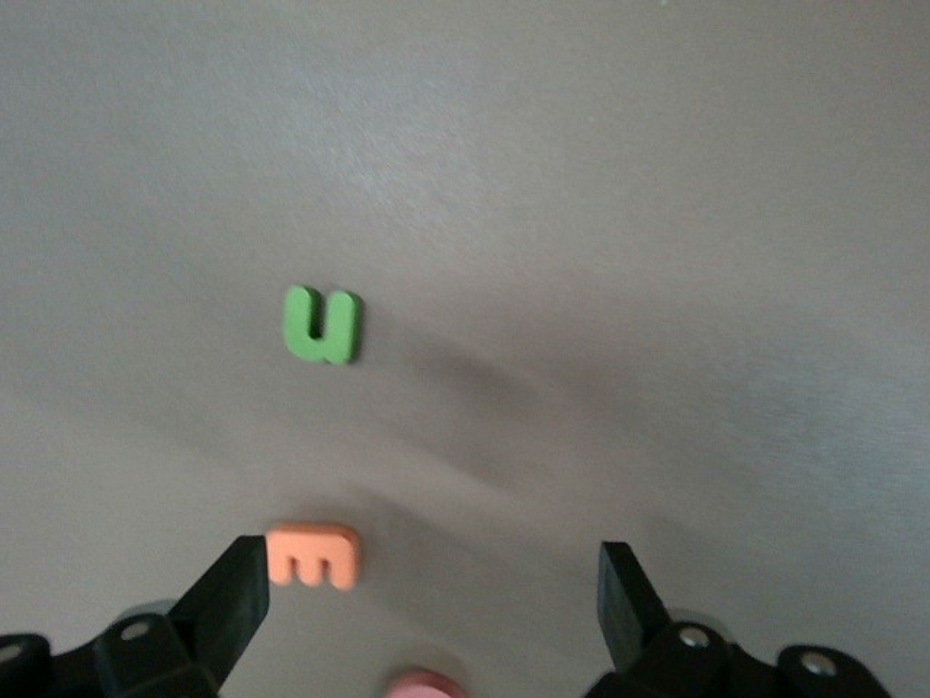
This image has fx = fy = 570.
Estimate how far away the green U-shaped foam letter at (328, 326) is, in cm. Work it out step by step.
Actual span ≈ 2.5 cm
Edges: (284, 322), (359, 329)
Span in pixels = √((359 − 284)² + (329 − 322)²) = 75 px
Depth = focal length × actual span ÷ span in pixels = 570 × 2.5 ÷ 75 = 19.0 cm
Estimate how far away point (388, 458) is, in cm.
19.9
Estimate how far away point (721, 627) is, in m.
0.20
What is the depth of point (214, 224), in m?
0.19
